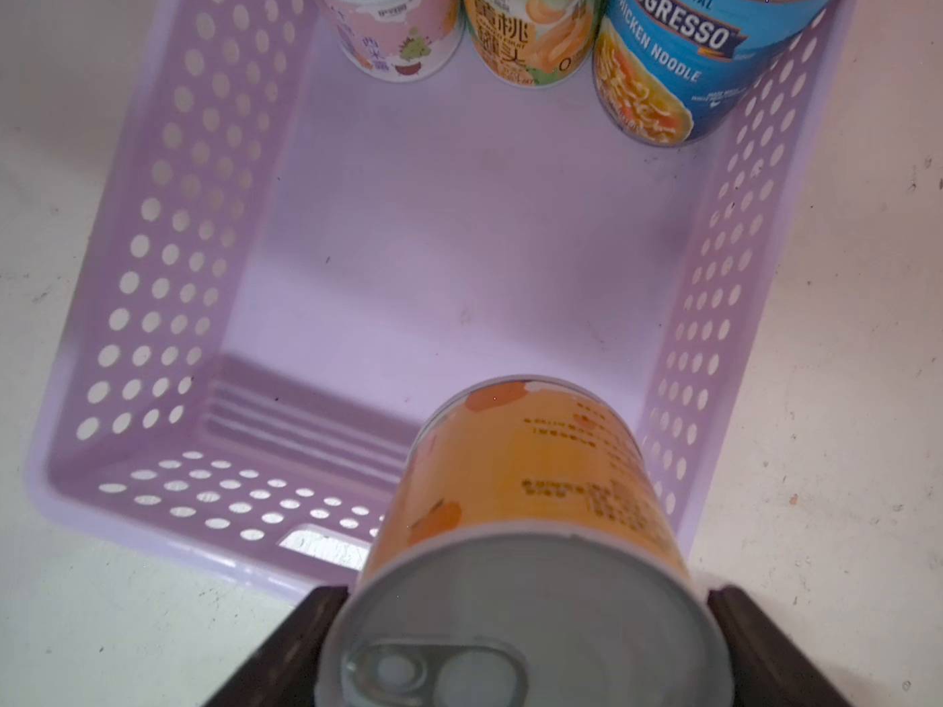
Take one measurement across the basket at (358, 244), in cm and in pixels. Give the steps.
Real span ≈ 26.4 cm
Edges: (114, 157), (752, 341)
Apparent span = √((752 - 114)² + (341 - 157)²) = 664 px
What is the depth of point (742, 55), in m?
0.181
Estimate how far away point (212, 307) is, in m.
0.237
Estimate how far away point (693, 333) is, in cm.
22.7
